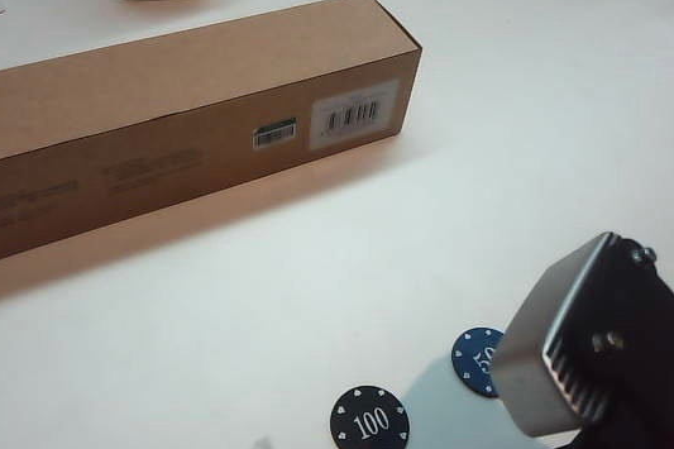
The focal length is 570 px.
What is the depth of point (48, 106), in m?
0.288
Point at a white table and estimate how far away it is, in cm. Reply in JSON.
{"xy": [564, 109], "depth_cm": 42.8}
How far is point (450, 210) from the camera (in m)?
0.362
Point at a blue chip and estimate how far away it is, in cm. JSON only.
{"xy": [476, 358], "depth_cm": 30.4}
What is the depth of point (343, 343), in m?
0.303
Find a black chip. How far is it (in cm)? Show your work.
Pixel: (369, 426)
Edges: (333, 407), (406, 444)
Size in the image = sqrt((406 - 333)^2 + (444 - 407)^2) = 82 px
Physical size: about 3.9 cm
Depth = focal length * physical size / size in the image = 570 * 3.9 / 82 = 27.1 cm
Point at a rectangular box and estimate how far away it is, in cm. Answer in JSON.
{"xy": [146, 122], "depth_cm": 29.0}
